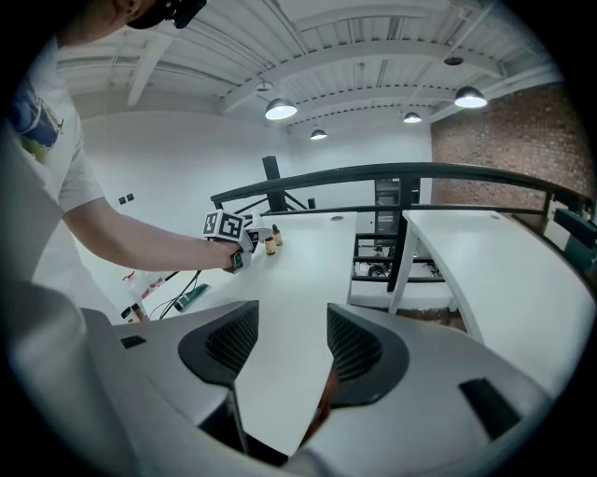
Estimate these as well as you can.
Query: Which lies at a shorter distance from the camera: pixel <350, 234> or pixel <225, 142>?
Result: Pixel <350, 234>.
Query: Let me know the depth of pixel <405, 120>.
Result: About 2.72 metres.
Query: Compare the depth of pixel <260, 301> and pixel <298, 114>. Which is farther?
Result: Pixel <298, 114>.
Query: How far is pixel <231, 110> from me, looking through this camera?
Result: About 2.53 metres.
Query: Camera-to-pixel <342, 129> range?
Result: About 4.51 metres.
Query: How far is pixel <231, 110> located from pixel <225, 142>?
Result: About 0.93 metres.
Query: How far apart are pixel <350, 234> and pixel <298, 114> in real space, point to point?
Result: About 4.60 metres.
